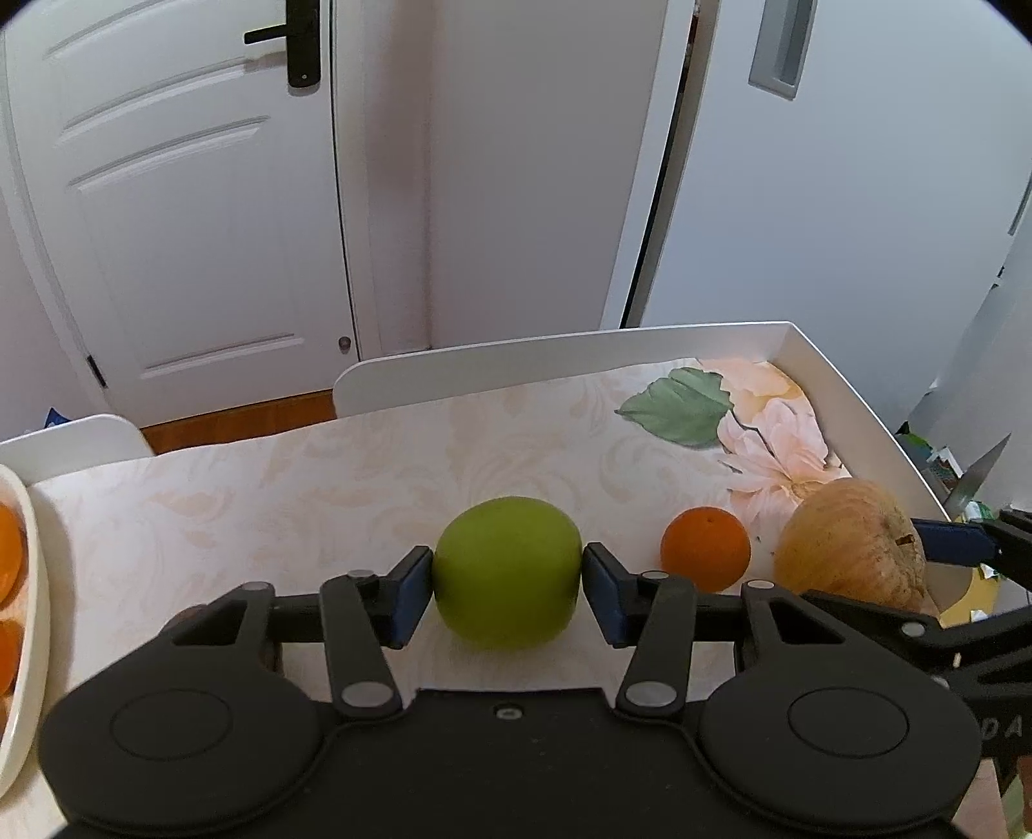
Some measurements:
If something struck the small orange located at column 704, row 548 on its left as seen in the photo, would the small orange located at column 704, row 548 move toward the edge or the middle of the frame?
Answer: the edge
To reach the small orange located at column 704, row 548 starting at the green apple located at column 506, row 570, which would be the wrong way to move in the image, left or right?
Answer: left
